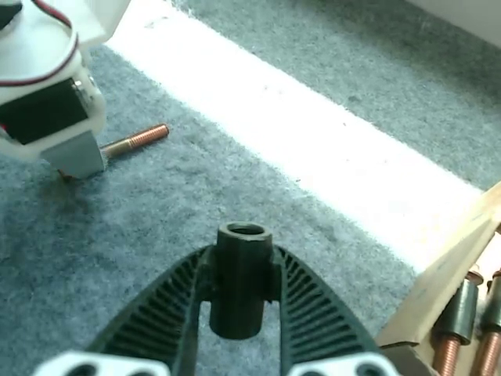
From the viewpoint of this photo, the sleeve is 12.1cm away.
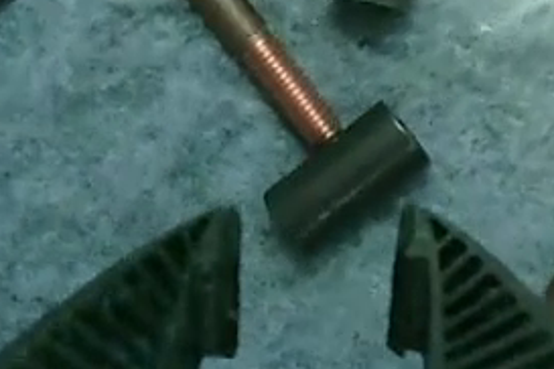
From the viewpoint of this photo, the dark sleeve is 19.4cm away.
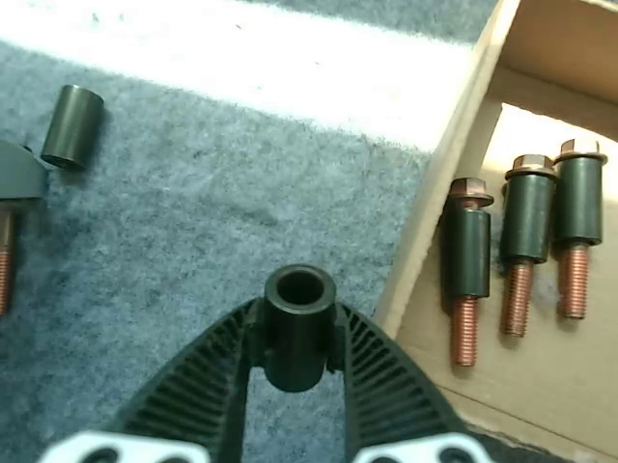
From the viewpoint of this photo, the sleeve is 11.3cm away.
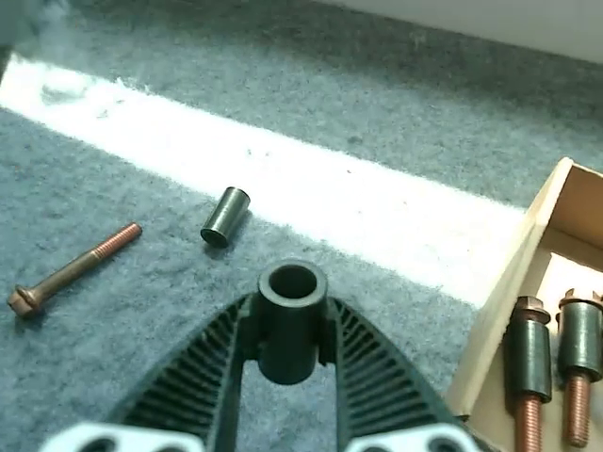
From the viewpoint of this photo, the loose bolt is 23.2cm away.
